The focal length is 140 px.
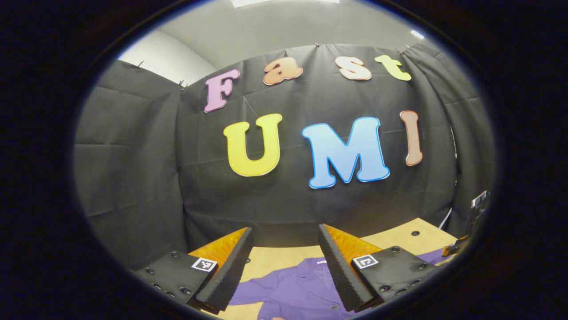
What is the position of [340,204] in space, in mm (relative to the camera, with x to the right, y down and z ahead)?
(264, 219, 597)

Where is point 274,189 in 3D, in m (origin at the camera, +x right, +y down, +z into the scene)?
(-0.046, 0.147, 0.684)

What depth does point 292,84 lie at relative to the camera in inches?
28.93

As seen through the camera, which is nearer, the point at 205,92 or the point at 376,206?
the point at 376,206

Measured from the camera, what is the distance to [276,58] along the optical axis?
2.655ft

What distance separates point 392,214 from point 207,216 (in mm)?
1130

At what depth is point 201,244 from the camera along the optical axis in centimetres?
78.7

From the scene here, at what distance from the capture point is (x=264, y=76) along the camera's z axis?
0.81 meters

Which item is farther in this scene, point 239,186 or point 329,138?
point 239,186

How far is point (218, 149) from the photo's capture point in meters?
0.80

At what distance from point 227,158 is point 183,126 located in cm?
60.0

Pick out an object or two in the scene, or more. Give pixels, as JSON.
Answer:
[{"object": "table", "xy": [399, 237]}]

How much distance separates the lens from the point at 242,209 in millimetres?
718

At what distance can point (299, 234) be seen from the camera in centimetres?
63.6

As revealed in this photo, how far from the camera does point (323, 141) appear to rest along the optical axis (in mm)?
629

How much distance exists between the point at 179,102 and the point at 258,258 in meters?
1.56

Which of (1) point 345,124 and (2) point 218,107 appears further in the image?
(2) point 218,107

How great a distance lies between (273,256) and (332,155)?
0.63 metres
